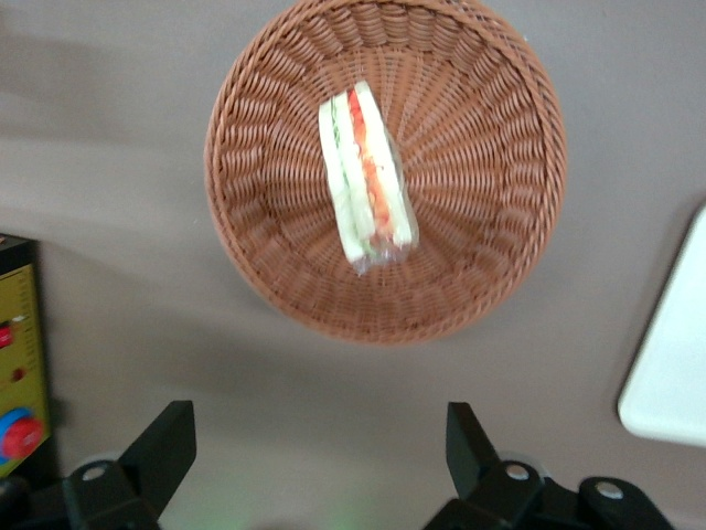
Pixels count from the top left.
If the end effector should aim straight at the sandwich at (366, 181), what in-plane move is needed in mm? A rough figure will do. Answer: 21 mm to the right, 91 mm up.
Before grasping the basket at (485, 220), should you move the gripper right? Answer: Yes.
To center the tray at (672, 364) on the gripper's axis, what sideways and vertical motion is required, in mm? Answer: 340 mm to the right, 90 mm down.
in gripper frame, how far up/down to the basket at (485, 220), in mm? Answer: 60 mm up.
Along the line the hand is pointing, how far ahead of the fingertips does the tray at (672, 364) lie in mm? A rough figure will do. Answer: 262 mm.
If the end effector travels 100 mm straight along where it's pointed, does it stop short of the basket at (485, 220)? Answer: Yes.
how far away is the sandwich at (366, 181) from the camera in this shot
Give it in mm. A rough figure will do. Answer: 302 mm.
